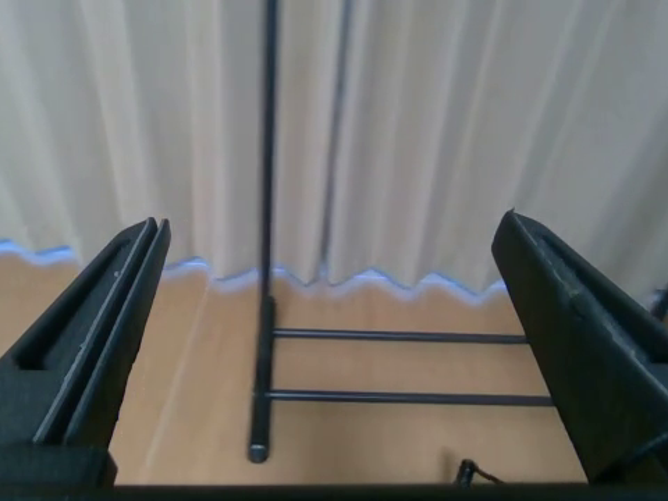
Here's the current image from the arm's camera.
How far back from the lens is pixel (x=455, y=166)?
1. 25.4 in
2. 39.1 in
2. 39.1 in
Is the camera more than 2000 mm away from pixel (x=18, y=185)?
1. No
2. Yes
1. No
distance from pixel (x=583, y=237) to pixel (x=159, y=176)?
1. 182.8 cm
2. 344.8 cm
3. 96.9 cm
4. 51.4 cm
3. 96.9 cm
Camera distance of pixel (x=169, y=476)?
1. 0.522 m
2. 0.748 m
2. 0.748 m
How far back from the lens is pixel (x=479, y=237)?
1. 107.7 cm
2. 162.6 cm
1. 107.7 cm
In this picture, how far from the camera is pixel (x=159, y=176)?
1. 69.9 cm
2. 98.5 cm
2. 98.5 cm
